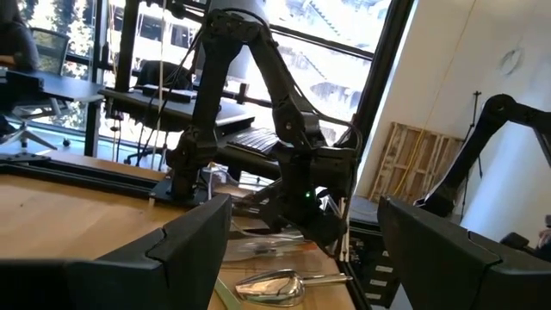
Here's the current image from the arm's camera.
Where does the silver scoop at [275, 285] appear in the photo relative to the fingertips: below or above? below
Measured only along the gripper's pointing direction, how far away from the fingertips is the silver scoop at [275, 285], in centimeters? 25.9 centimeters
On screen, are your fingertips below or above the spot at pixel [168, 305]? above
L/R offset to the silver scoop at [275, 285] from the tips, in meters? left by 0.016 meters
